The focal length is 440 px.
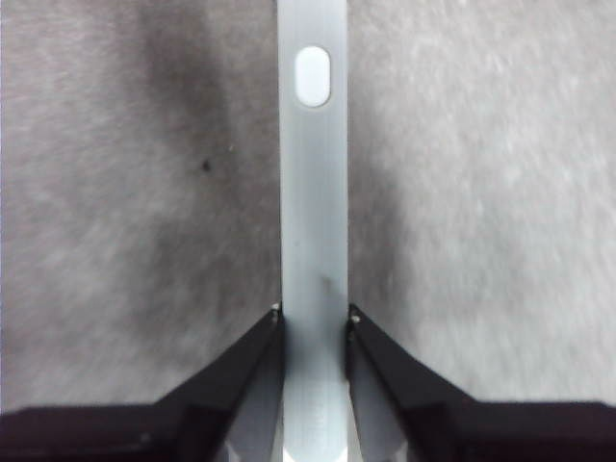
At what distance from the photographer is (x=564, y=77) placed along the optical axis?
18.6cm

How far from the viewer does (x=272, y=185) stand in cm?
16.0

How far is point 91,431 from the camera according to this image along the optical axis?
0.053m

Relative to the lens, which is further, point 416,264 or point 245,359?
point 416,264

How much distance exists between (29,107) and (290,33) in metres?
0.102

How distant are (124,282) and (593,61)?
210 millimetres

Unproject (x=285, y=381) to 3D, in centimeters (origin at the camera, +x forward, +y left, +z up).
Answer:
(11.7, 0.8, -4.0)

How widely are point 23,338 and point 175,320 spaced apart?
47 mm

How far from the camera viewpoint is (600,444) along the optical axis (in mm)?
52

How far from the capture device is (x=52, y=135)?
152mm

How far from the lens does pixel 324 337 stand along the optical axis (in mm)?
116

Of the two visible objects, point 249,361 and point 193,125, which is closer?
point 249,361

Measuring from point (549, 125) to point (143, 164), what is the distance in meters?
0.161

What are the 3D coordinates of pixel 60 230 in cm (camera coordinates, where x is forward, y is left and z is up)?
(14.8, 8.6, 0.0)

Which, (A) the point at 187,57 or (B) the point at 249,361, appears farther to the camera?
(A) the point at 187,57

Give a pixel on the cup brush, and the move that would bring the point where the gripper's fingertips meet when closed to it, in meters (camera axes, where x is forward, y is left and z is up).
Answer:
(313, 192), offset (-0.019, 0.000, 0.037)

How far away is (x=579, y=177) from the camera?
0.592 feet

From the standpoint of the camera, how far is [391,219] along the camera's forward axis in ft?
0.544
